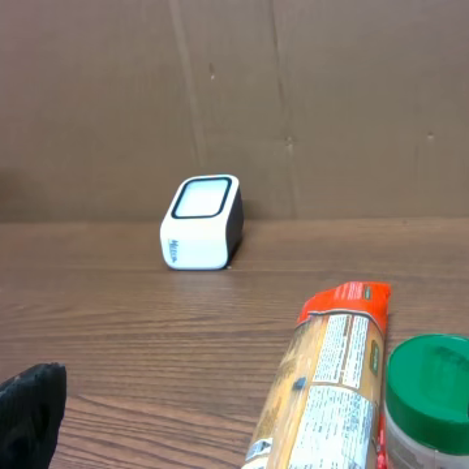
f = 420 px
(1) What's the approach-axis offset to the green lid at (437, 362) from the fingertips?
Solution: 11.4 cm.
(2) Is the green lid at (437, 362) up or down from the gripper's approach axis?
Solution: Down.
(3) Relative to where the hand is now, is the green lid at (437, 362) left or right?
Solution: Right.
